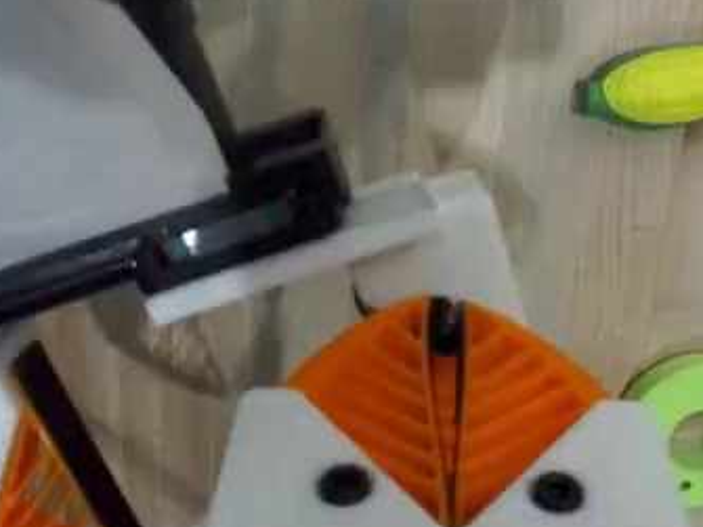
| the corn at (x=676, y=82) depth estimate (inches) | 12.9 |
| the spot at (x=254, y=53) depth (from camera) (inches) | 14.0 |
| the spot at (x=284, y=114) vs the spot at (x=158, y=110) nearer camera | spot at (x=158, y=110) |
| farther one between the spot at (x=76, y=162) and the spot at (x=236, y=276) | spot at (x=236, y=276) |
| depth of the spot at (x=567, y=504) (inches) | 5.2 |
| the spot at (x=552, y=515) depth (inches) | 5.1 |
